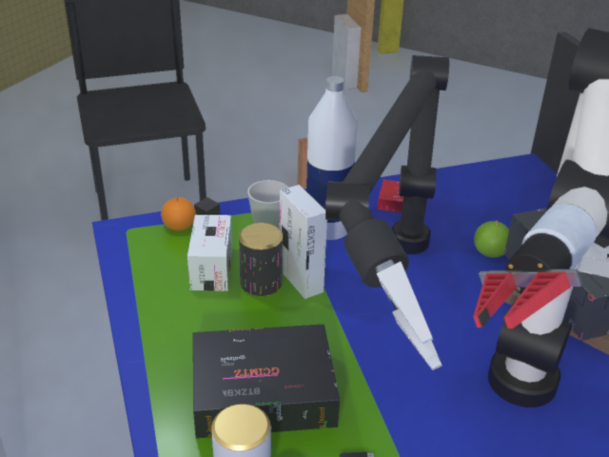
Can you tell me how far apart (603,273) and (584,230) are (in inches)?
16.45

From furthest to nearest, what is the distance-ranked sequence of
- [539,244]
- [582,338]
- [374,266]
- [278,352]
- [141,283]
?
1. [141,283]
2. [582,338]
3. [278,352]
4. [374,266]
5. [539,244]

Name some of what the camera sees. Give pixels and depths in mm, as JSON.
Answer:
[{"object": "box", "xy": [210, 252], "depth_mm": 1323}, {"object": "bottle", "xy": [330, 147], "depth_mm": 1373}]

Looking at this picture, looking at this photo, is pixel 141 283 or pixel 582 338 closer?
pixel 582 338

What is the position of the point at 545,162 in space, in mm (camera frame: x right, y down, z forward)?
(540, -148, 1744)

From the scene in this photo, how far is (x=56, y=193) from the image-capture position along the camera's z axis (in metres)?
3.304

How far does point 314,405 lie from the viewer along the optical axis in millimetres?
1087

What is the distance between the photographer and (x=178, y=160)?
11.654ft

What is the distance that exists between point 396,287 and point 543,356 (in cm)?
28.4

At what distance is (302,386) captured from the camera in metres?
1.106

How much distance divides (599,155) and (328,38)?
4006mm

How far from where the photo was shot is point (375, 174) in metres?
1.162

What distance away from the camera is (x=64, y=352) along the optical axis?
2543 millimetres

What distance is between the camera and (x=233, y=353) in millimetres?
1155

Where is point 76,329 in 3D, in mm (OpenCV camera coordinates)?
(-769, 342, 2631)

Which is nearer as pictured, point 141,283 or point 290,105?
point 141,283

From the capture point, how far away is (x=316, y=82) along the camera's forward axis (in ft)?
13.987

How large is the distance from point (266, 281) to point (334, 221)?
0.211 meters
